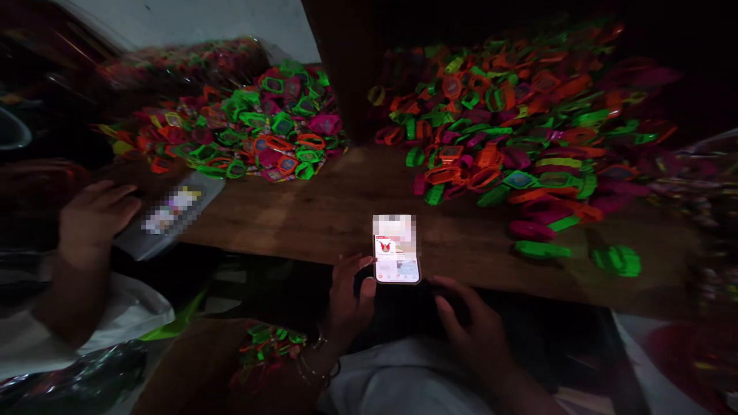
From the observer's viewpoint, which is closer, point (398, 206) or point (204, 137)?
point (398, 206)

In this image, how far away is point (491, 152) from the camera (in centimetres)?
30.7

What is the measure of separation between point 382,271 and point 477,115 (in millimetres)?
487

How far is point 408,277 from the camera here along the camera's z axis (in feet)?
0.933

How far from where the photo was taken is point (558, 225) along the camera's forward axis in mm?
277

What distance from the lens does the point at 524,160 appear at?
306 mm

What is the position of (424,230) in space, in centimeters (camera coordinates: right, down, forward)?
(11.1, 5.4, 32.6)

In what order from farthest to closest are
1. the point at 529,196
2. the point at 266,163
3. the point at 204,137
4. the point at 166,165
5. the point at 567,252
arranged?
1. the point at 166,165
2. the point at 204,137
3. the point at 266,163
4. the point at 529,196
5. the point at 567,252

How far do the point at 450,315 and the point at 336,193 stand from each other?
1.056 ft

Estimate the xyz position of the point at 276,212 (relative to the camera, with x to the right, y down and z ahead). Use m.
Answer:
(-0.186, 0.013, 0.389)

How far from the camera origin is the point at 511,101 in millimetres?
364

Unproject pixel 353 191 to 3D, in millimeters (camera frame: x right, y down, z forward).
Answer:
(-20, -47, 388)

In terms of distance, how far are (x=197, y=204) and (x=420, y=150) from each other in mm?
540

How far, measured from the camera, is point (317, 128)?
0.373 meters

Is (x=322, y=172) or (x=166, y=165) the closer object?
(x=322, y=172)

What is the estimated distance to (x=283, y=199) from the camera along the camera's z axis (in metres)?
0.405

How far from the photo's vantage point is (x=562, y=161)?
11.51 inches

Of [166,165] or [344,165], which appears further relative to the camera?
[166,165]

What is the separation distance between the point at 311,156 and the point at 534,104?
469 mm

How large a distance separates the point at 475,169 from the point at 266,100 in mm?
484

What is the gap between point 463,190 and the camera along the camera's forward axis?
1.111 feet

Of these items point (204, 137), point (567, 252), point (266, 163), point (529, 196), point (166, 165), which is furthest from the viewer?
point (166, 165)

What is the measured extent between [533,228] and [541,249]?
43 millimetres
